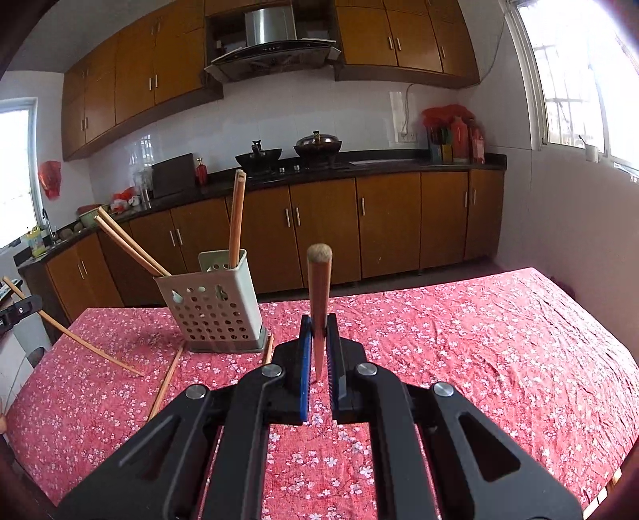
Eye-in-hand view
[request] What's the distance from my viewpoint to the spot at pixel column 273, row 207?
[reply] 133.0 cm
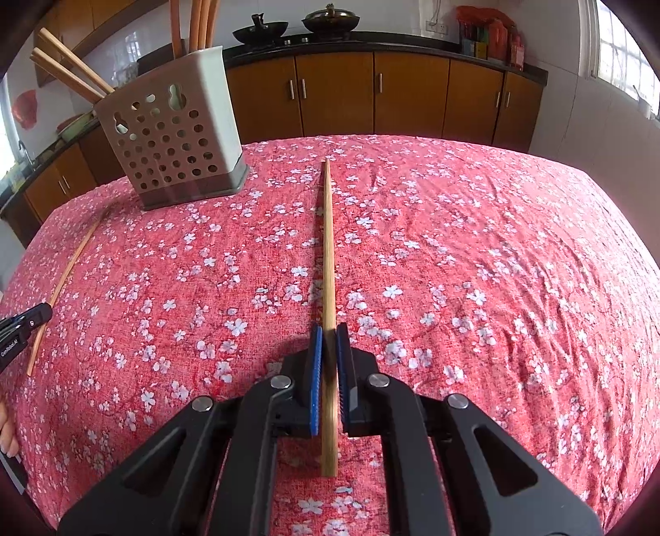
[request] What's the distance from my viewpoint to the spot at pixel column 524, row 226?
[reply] 17.8 cm
